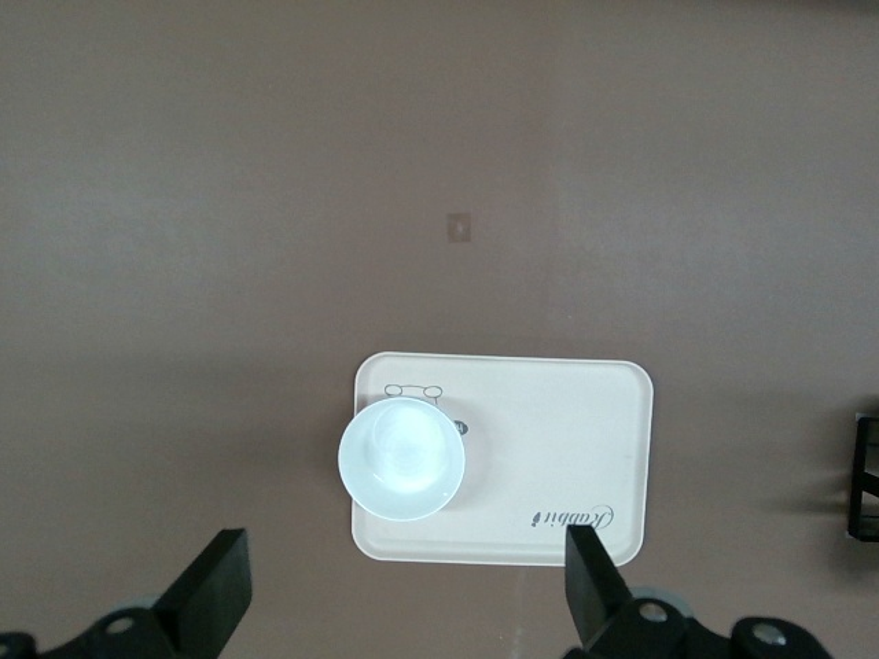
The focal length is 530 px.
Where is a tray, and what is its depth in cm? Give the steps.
Position in the image: (556, 429)
Edge pixels: (496, 563), (504, 357)
Size in pixels = √((504 - 496)² + (563 - 357)²) = 206 px
True size ≈ 22.0 cm
Distance = focal length · true size / size in pixels = 530 · 22.0 / 206 = 56.6 cm
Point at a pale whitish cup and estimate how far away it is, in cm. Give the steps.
Position in the image: (401, 449)
Edge pixels: (339, 469), (464, 448)
Size in pixels = √((464 - 339)² + (469 - 448)²) = 127 px
True size ≈ 11.9 cm
Distance = focal length · true size / size in pixels = 530 · 11.9 / 127 = 49.7 cm
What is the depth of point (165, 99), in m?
0.532
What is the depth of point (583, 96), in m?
0.532
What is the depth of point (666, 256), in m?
0.543
